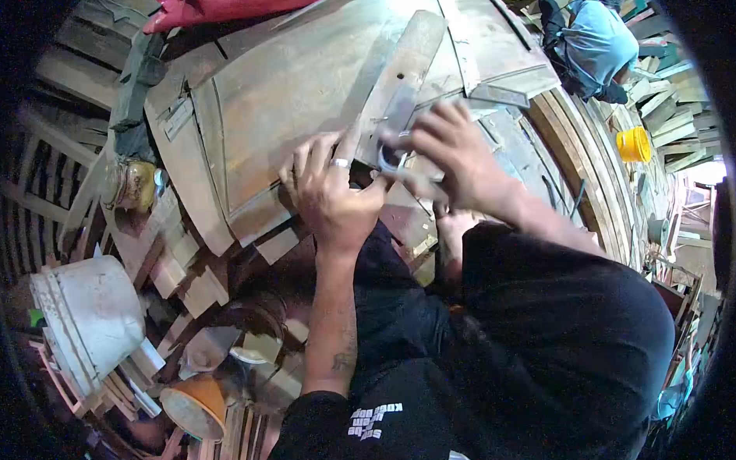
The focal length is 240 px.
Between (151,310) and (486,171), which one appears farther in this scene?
(151,310)

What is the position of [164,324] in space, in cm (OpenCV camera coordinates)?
(-70.4, 32.0, 55.5)

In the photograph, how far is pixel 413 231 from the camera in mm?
1018

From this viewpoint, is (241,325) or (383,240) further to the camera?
(241,325)

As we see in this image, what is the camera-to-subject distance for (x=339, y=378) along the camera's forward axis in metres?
0.300

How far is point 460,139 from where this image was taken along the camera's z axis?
0.212m

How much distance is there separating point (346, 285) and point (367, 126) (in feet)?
0.608

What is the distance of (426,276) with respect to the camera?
50.4 centimetres

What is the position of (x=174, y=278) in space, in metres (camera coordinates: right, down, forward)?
(-0.455, 0.112, 0.421)

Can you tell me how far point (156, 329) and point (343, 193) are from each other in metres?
0.889

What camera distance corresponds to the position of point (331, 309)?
0.283 metres

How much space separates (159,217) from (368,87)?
434mm

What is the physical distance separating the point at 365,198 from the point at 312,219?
0.200 feet

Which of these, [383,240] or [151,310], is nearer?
[383,240]

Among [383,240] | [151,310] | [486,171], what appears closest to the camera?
[486,171]

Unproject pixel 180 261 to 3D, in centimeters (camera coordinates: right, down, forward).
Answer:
(-42.0, 6.8, 41.3)

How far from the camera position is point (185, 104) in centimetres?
26.8

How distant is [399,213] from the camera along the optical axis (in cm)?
100.2

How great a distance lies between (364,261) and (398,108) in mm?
273

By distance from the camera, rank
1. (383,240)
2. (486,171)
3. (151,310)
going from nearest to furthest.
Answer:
(486,171) < (383,240) < (151,310)

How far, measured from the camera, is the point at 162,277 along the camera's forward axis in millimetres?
411

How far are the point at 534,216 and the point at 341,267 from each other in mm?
234

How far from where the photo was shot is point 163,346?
0.552 meters
